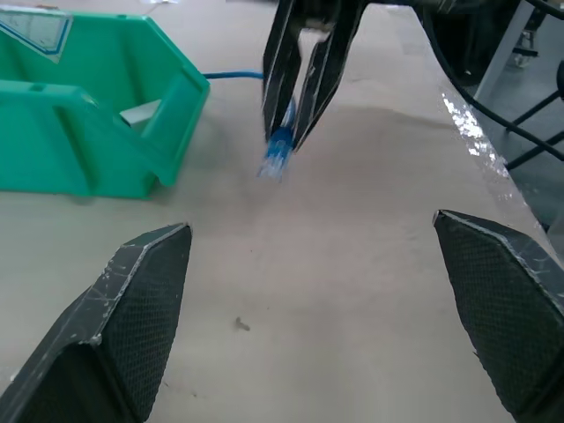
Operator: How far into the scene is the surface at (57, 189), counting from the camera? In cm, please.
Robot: 21 cm
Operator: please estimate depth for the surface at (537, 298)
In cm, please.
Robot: 6 cm
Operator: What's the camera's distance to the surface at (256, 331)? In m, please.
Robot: 0.16 m
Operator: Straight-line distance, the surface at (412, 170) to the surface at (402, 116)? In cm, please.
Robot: 7 cm
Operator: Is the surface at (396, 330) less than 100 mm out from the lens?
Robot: No
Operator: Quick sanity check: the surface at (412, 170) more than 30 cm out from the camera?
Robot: No
